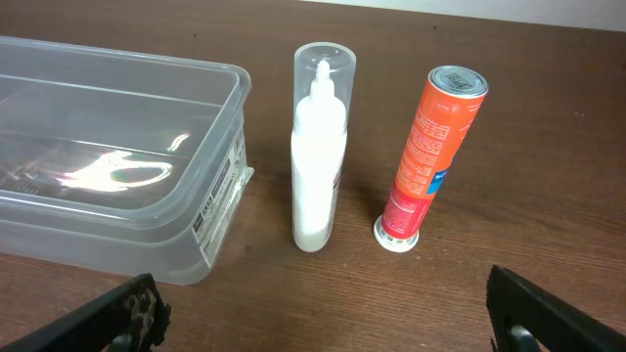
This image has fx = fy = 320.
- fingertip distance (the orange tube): 110 mm
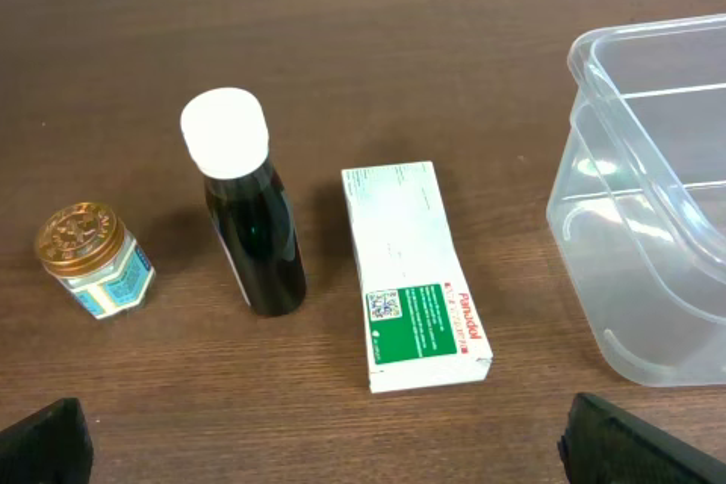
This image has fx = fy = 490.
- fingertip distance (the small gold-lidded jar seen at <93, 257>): 172 mm
